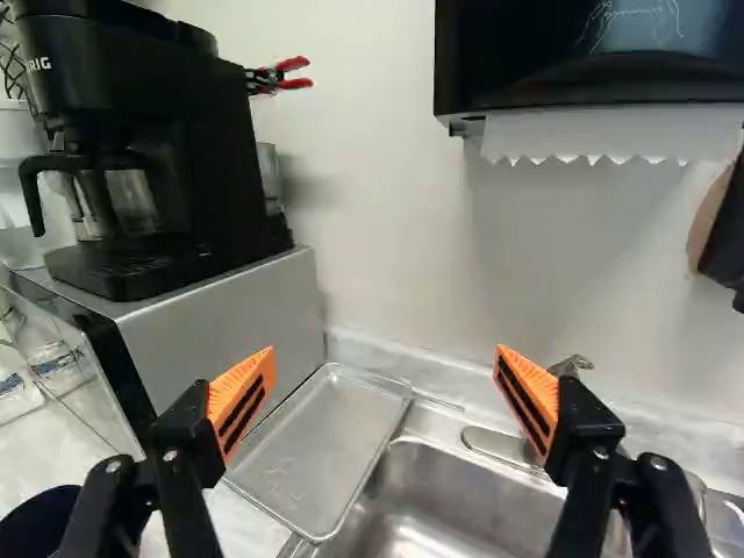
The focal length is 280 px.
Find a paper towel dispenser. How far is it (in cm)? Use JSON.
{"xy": [593, 70], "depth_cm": 20.6}
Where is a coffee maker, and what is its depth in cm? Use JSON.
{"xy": [141, 151], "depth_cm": 37.4}
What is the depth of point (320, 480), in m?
0.454
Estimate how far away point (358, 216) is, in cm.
58.6
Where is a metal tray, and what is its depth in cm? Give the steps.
Location: (319, 446)
Opposite edges: (271, 515), (361, 371)
Apparent size = sqrt((361 - 271)^2 + (515 - 371)^2) = 170 px
True size: about 31.9 cm
Distance = focal length * true size / apparent size = 280 * 31.9 / 170 = 52.5 cm
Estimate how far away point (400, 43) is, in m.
0.441
